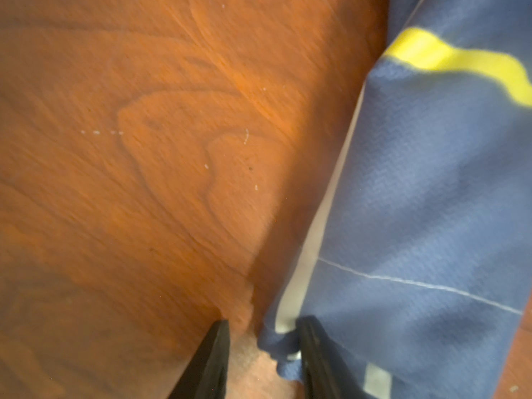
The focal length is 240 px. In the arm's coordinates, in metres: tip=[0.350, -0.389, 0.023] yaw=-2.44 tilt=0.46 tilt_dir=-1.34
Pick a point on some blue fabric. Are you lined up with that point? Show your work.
Blue fabric: at (449, 192)
Where the gripper would land: (269, 322)
Offset right in the picture ≈ 0.060 m
Offset up in the picture ≈ 0.049 m
Picture right, in the arm's axes = (cos(yaw), sin(yaw)) = (cos(-2.44), sin(-2.44)) = (-0.764, -0.645)
Picture up, in the arm's axes = (-sin(yaw), cos(yaw)) = (0.645, -0.764)
Move = offset right × picture right + offset up × picture up = 0.060 × (-0.764, -0.645) + 0.049 × (0.645, -0.764) = (-0.014, -0.076) m
Goal = tip + move = (0.350, -0.389) + (-0.014, -0.076) = (0.336, -0.465) m
Length of the move = √((-0.014)² + (-0.076)²) = 0.077 m
Lined up (within 0.02 m)? 0.077 ≥ 0.02, so no
